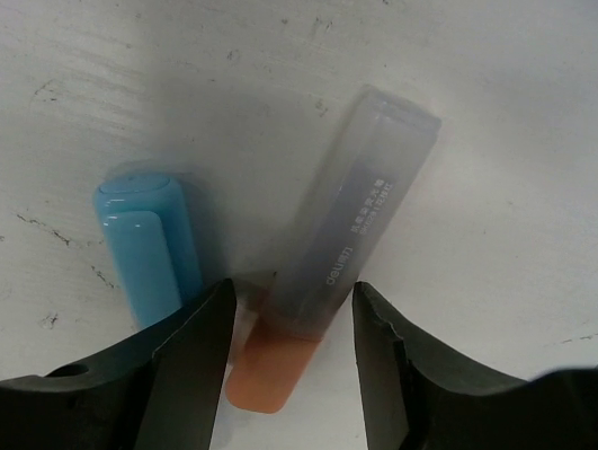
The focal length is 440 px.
**Question:** Give me the depth of the orange highlighter at (339,235).
**Answer:** 13.3 cm.

**Question:** Depth to the blue highlighter at (151,253), please.
**Answer:** 11.8 cm.

**Question:** How far into the scene is the point at (37,147), counting from the camera?
**Answer:** 11.7 cm.

**Question:** Tell me how far it is between the blue highlighter at (151,253) and the point at (37,147).
**Answer:** 4.0 cm.

